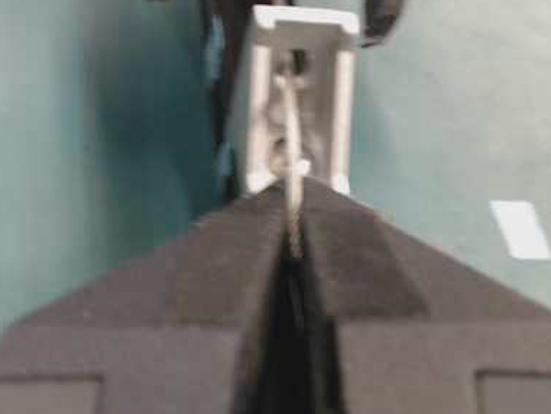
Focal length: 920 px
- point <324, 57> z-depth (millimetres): 173
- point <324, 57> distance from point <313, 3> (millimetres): 100
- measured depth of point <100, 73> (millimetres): 235
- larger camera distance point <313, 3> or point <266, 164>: point <313, 3>
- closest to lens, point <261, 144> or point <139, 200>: point <261, 144>
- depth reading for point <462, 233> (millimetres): 140
